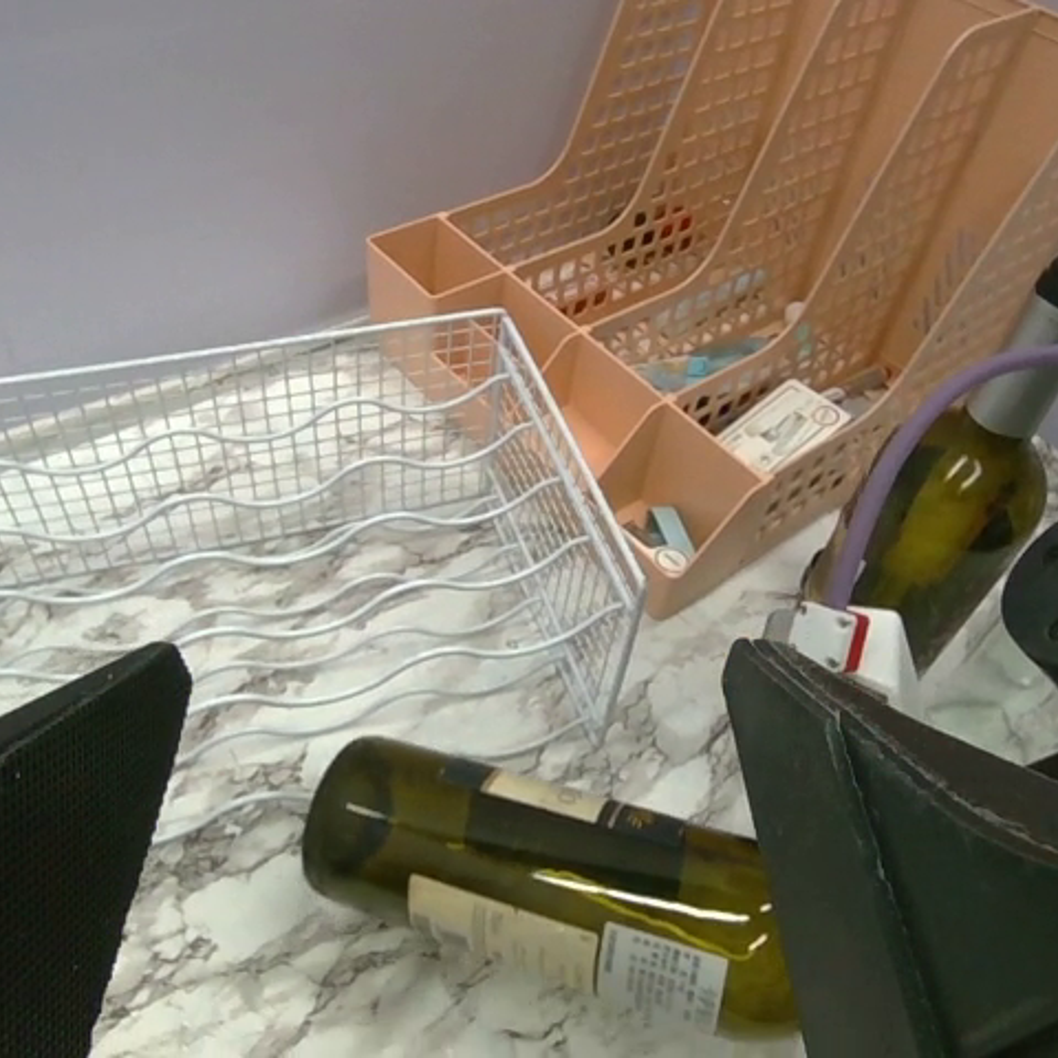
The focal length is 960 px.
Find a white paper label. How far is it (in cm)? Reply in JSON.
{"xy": [660, 975], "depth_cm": 34.4}
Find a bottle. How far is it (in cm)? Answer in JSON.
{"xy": [587, 891], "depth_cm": 35.4}
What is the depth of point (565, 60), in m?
0.706
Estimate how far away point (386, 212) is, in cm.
70.4
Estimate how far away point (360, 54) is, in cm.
61.0
